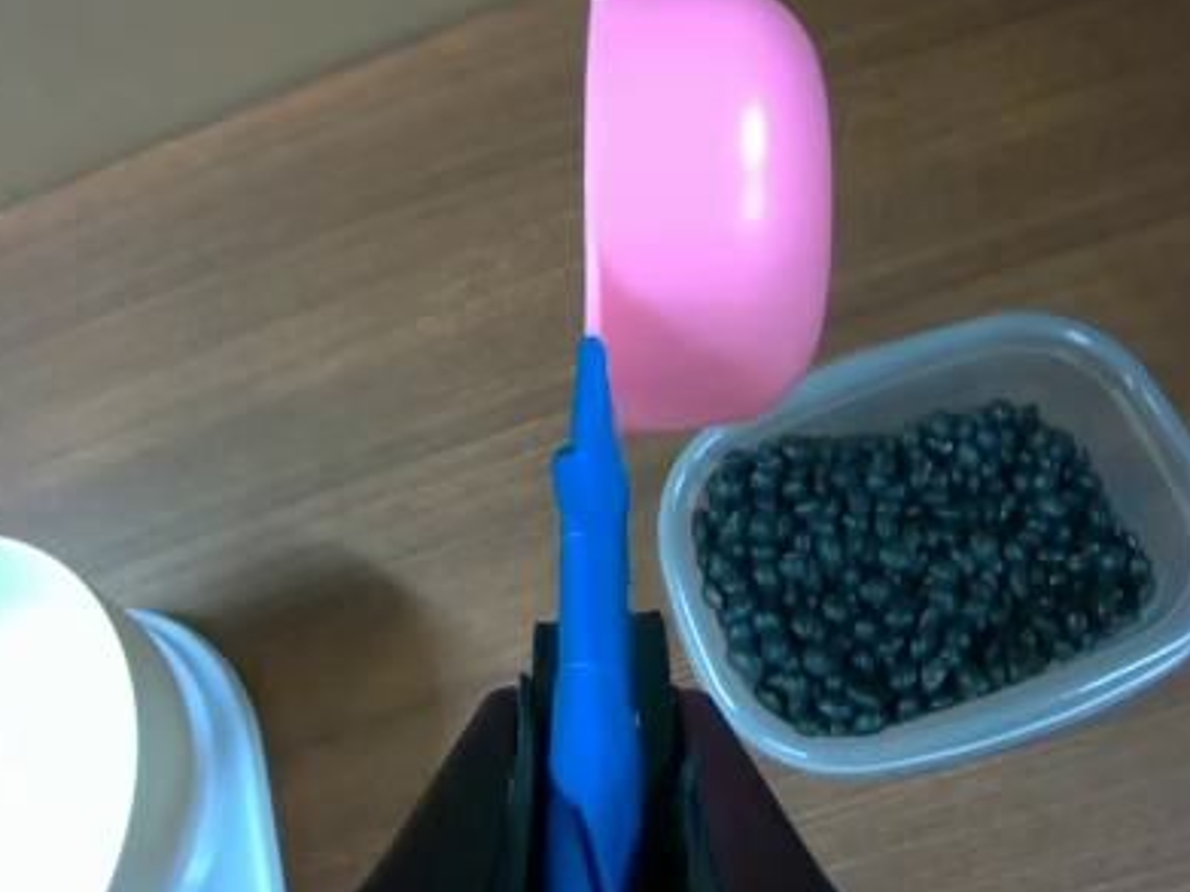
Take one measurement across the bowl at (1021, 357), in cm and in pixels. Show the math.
Physical size ≈ 12.2 cm
Opposite edges: (881, 349), (1012, 742)
Apparent size = √((1012 - 881)² + (742 - 349)²) = 414 px
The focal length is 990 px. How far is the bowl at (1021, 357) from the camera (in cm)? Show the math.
Distance = focal length · physical size / apparent size = 990 · 12.2 / 414 = 29.2 cm
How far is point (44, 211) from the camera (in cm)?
52.6
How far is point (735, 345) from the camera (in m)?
0.14
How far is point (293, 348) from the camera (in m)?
0.46
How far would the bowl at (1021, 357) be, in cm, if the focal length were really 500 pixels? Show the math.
Distance = focal length · physical size / apparent size = 500 · 12.2 / 414 = 14.7 cm
